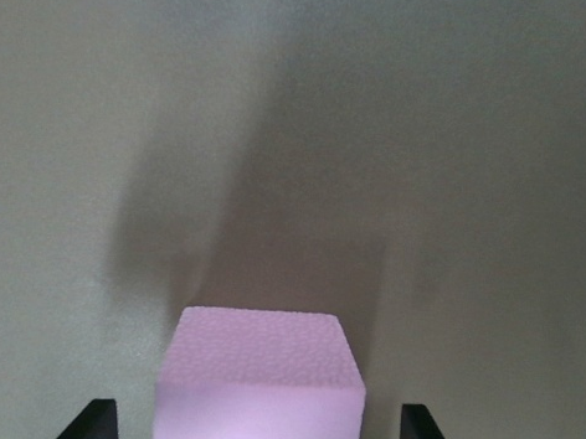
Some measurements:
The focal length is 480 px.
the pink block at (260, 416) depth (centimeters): 13
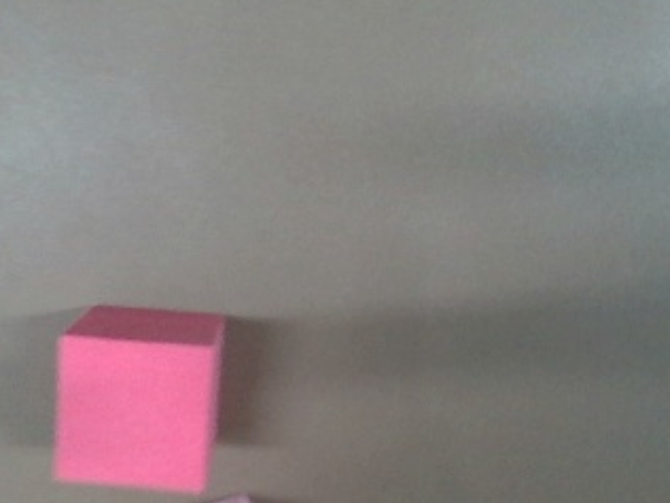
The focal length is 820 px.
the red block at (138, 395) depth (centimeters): 31
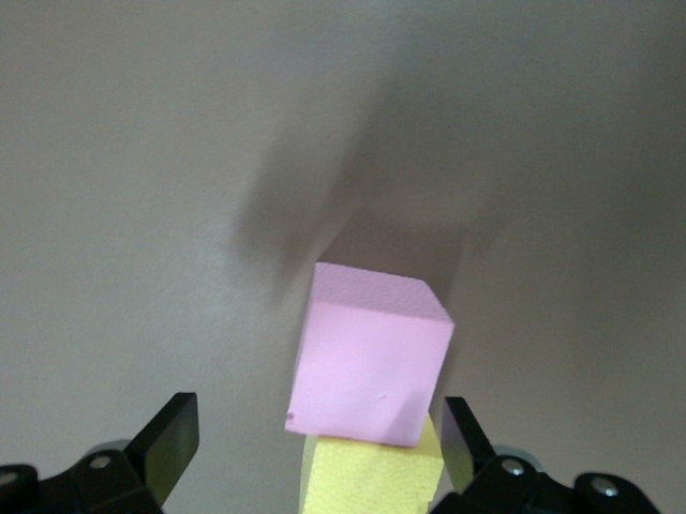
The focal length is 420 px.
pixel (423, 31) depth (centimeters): 20
